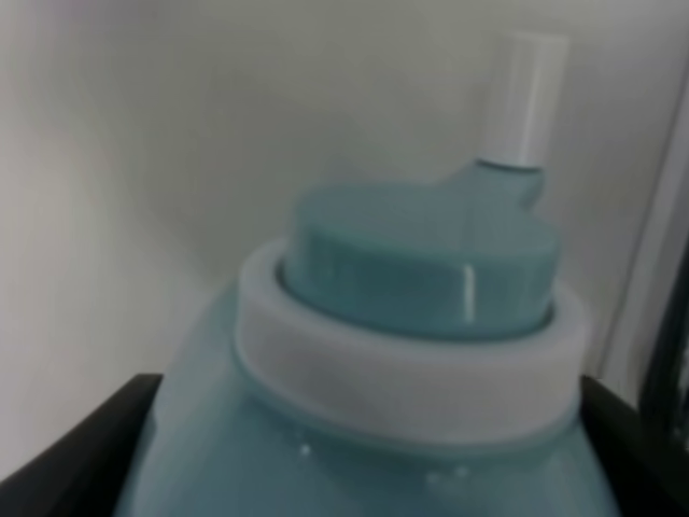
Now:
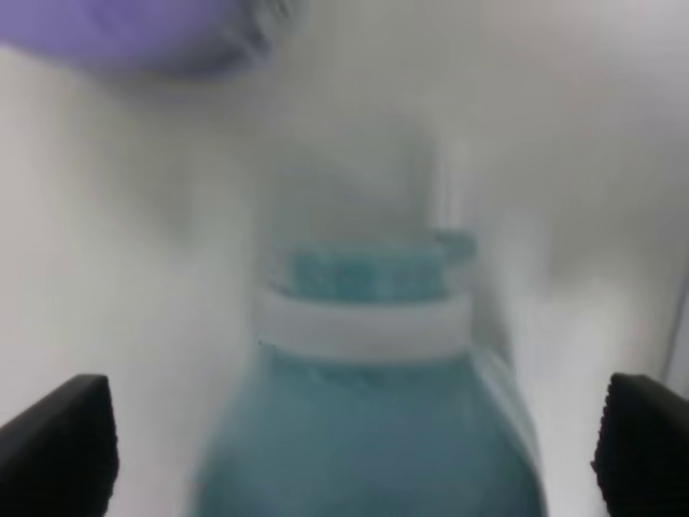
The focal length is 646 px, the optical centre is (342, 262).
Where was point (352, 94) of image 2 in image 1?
out of view
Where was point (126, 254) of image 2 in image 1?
[34, 180]
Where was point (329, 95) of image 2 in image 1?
out of view
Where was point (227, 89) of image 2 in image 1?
out of view
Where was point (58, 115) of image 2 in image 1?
out of view
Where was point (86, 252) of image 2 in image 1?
out of view
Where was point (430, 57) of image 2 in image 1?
out of view
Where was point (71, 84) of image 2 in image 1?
out of view
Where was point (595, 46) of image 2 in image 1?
out of view
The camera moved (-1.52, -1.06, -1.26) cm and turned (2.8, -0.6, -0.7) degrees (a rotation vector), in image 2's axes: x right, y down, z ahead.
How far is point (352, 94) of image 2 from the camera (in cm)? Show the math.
In image 1: out of view, so can't triangulate
Depth ≈ 15.6 cm
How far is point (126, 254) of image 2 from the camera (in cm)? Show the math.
In image 1: (34, 180)
Lens distortion: small
Corrected for the turn = (34, 180) rotated by (-2.8, 0.6, 0.7) degrees = (45, 209)
Shift in x = 45 - 126 = -81 px
Pixels from centre = 45 - 342 = -297 px
Depth = (focal length × move right - pixels from centre × move ahead) / shift = (646 × (-1.52) - (-297) × (-1.26)) / (-81) = (-981.92 - 374.22) / (-81) = -1356.14 / (-81) = 16.7 cm
